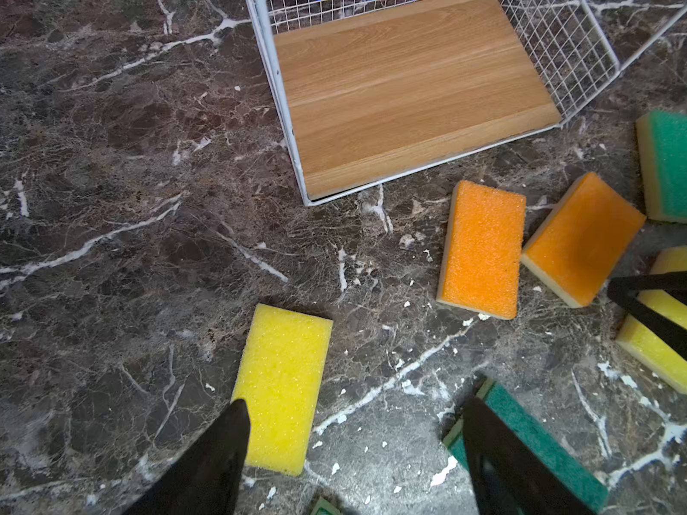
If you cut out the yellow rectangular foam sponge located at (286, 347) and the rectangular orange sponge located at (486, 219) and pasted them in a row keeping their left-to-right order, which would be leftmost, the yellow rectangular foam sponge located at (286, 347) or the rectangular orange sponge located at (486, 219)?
the yellow rectangular foam sponge

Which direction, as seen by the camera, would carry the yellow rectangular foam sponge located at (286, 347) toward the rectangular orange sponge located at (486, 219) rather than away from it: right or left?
right

